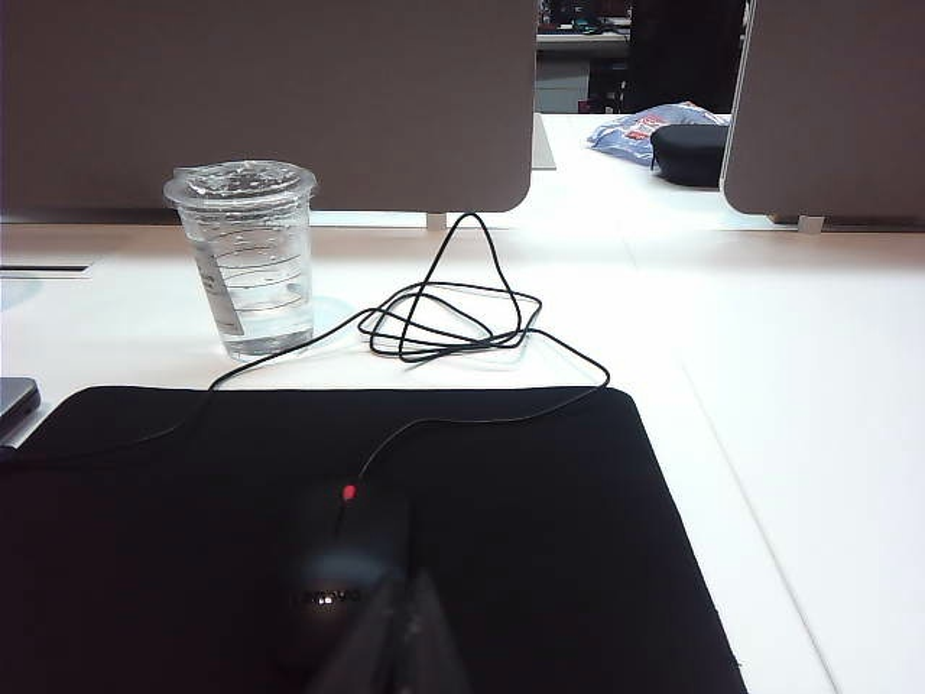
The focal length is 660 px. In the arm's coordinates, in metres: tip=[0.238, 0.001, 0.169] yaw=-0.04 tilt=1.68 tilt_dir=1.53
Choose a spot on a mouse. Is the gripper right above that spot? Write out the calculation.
Mouse: pixel (340, 555)
Spot straight below the gripper: below the image
Offset right in the image: about -0.046 m
Offset up in the image: about 0.132 m
Image right, in the arm's axes = (cos(yaw), sin(yaw)) = (cos(-0.04), sin(-0.04)) = (0.999, -0.040)
Image up, in the arm's axes = (-sin(yaw), cos(yaw)) = (0.040, 0.999)
Move = offset right * image right + offset up * image up = -0.046 * (0.999, -0.040) + 0.132 * (0.040, 0.999) = (-0.041, 0.134) m
Target = tip + move = (0.238, 0.001) + (-0.041, 0.134) = (0.197, 0.135) m
Length of the move = sqrt((-0.041)^2 + 0.134^2) = 0.140 m
Lined up (within 0.02 m)? 0.140 >= 0.02, so no
